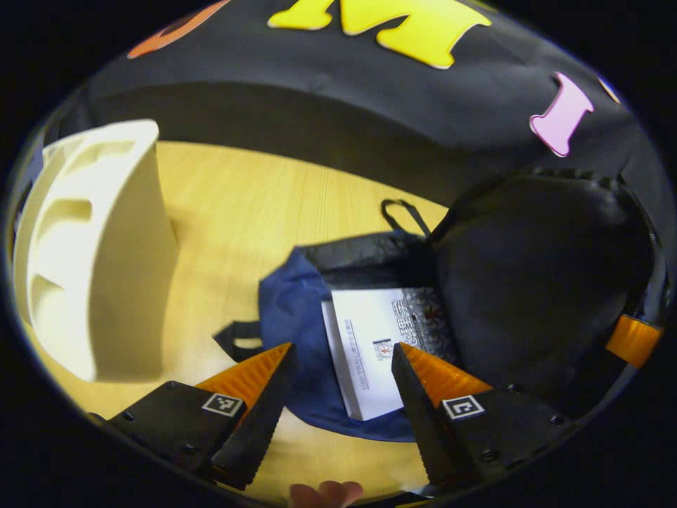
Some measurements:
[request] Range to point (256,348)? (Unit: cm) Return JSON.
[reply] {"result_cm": 22.3}
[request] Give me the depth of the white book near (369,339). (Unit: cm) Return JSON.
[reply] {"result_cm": 22.4}
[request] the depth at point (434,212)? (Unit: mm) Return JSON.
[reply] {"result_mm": 534}
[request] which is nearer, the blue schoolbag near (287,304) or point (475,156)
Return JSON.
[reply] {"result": "blue schoolbag near (287,304)"}
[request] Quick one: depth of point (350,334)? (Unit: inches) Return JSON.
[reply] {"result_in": 8.7}
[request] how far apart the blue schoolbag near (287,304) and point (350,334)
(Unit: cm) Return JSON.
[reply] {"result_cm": 8.4}
